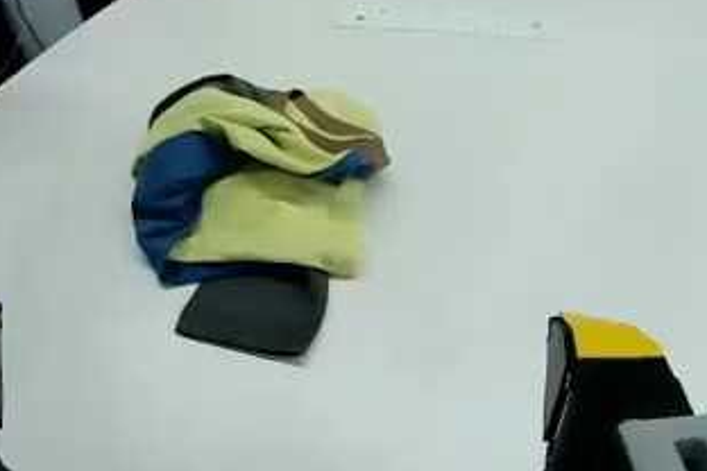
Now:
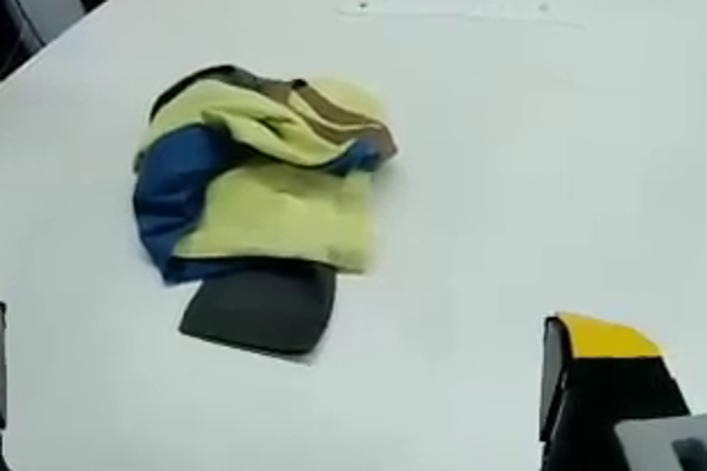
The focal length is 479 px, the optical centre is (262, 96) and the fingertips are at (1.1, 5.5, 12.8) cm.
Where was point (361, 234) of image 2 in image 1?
[353, 241]
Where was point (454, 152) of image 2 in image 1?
[445, 163]
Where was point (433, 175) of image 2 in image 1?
[426, 184]
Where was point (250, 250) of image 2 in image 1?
[245, 254]
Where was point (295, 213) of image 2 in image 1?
[290, 220]
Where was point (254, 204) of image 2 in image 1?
[250, 210]
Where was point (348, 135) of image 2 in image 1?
[342, 146]
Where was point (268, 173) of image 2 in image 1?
[264, 180]
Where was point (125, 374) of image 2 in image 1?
[122, 374]
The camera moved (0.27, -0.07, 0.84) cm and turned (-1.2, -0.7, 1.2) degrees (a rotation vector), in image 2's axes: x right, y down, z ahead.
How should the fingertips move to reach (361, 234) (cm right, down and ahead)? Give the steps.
Same point in image 1: (353, 241)
Lens distortion: small
Corrected for the turn = (353, 241) rotated by (1.2, 0.7, -1.2) degrees = (361, 228)
Disparity in y = 228 - 234 = -6 px, too small to triangulate
Depth by eye ~ 29.7 cm
Right of the camera ~ 6.4 cm
Down from the camera ~ 9.0 cm
From the fingertips = (right, down, depth) - fingertips = (6.4, 9.0, 29.7) - (1.1, 5.5, 12.8) = (5.3, 3.5, 16.9) cm
Would the fingertips close on that exact spot? no
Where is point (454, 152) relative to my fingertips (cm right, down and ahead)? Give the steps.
Same point in image 1: (445, 163)
Lens distortion: small
Corrected for the turn = (445, 163) rotated by (1.2, 0.7, -1.2) degrees = (453, 149)
Disparity in y = 149 - 152 = -3 px, too small to triangulate
Depth by eye ~ 35.0 cm
Right of the camera ~ 14.9 cm
Down from the camera ~ 4.4 cm
From the fingertips = (right, down, depth) - fingertips = (14.9, 4.4, 35.0) - (1.1, 5.5, 12.8) = (13.8, -1.1, 22.2) cm
Would the fingertips close on that exact spot? no
